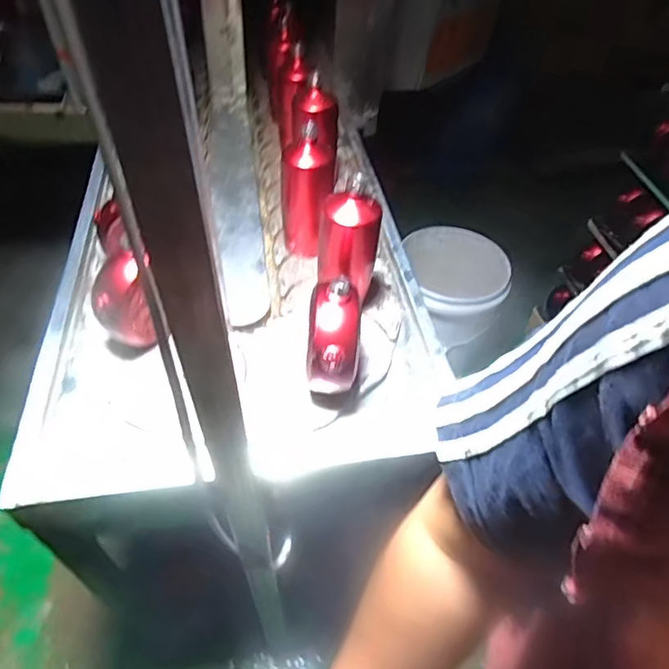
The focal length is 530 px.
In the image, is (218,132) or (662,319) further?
(218,132)

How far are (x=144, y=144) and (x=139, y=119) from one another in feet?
0.036

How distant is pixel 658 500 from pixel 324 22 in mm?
1314

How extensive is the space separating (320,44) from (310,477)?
1.021 metres

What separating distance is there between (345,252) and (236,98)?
714 mm

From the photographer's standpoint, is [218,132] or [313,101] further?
[218,132]

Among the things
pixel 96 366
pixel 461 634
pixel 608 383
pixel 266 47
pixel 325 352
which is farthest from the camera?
pixel 266 47

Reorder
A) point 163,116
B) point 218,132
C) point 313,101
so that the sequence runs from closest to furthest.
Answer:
point 163,116
point 313,101
point 218,132

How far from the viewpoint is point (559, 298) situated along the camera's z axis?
4.985 ft

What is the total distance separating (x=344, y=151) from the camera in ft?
3.630

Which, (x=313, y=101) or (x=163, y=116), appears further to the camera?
(x=313, y=101)

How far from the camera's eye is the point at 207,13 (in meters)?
1.093

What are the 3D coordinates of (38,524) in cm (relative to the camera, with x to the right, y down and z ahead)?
(-33.7, 21.6, 59.9)

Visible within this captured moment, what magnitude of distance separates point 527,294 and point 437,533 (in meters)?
1.364

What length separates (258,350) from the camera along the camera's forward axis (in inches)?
29.67

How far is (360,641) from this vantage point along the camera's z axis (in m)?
0.351

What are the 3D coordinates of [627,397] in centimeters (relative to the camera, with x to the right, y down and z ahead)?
(9.0, 1.9, 16.1)

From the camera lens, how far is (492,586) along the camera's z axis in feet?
1.024

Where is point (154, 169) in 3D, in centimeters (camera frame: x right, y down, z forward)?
(-8.4, -7.7, 24.6)

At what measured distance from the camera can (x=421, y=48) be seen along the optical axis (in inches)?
61.05

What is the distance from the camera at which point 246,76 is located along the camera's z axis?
1216mm

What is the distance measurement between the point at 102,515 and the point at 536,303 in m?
1.323

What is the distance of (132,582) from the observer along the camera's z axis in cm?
81.2
